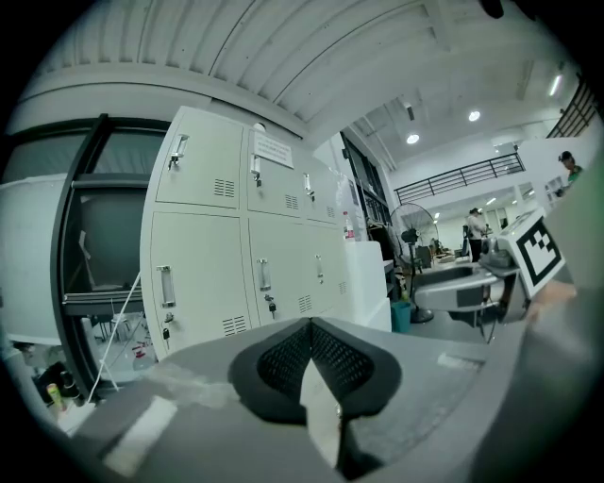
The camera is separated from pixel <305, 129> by 142.8 cm.
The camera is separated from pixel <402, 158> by 492.6 cm.
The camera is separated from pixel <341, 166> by 208.7 cm.
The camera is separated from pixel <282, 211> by 57.1 cm.
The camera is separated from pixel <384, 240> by 208.4 cm.
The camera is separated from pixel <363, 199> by 295.9 cm.
